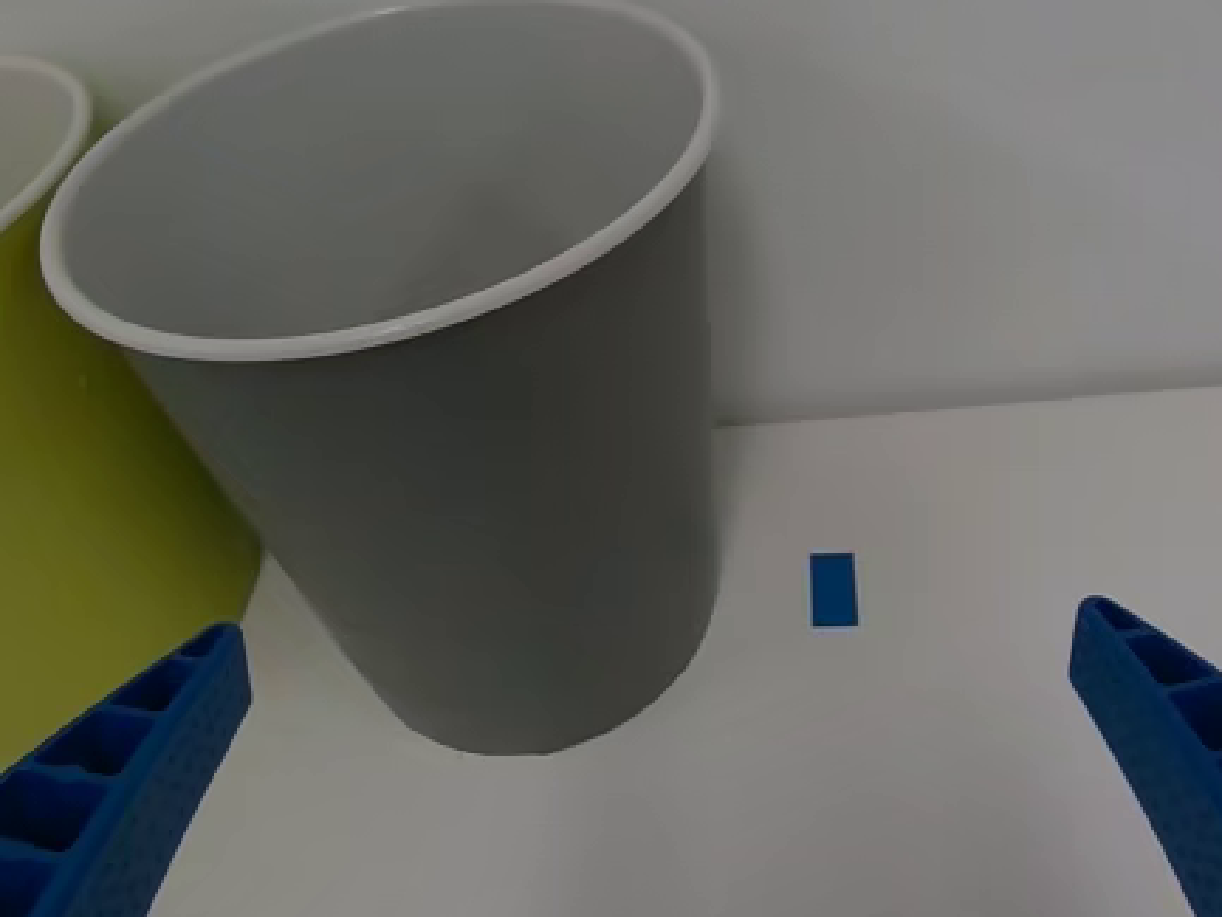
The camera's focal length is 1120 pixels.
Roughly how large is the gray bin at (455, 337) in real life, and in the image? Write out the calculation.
Real size ~ 25.7 cm
Opposite edges: (376, 689), (380, 14)
Apparent size = sqrt((380 - 376)**2 + (689 - 14)**2) = 675 px
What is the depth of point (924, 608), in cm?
45.3
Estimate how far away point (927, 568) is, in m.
0.47
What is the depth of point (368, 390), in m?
0.28
